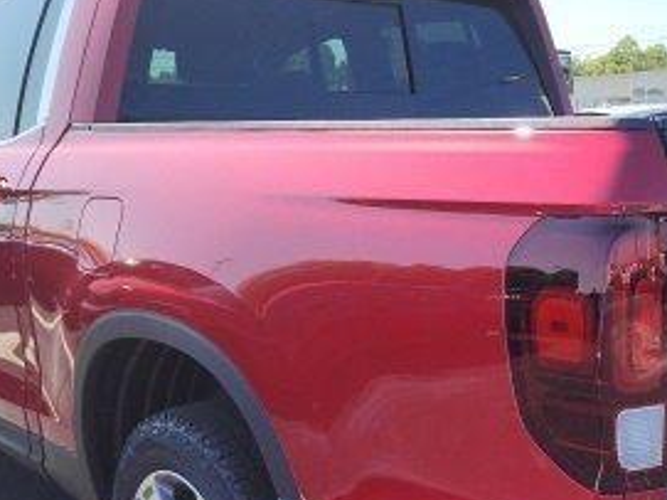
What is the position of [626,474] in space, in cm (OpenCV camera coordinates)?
(46, 35, 176)

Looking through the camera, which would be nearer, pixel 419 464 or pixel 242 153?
pixel 419 464

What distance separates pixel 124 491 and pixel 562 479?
143 cm

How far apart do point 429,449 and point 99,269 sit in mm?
1213

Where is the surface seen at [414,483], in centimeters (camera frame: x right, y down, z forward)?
(14, 42, 202)

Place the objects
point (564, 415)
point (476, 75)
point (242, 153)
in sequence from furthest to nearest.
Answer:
point (476, 75) > point (242, 153) > point (564, 415)

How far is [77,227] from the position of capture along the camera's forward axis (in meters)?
3.04

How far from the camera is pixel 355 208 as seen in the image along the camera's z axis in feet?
7.07

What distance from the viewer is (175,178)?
268 centimetres

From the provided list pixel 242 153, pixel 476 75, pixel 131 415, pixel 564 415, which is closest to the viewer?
pixel 564 415

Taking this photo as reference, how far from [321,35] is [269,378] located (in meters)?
1.63

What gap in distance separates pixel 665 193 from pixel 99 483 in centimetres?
194

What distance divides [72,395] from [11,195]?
2.15ft

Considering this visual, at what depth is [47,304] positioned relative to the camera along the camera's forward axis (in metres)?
3.17

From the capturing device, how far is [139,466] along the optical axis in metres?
2.80

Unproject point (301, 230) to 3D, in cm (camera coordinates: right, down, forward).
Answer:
(-6, -4, 227)

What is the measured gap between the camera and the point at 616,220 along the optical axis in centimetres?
175

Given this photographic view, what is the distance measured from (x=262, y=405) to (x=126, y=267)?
62 centimetres

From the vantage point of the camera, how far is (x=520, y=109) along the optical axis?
158 inches

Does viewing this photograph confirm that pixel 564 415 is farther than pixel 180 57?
No

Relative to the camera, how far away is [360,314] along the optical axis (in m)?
2.09

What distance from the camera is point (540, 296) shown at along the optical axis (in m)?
1.80

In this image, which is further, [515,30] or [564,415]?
[515,30]
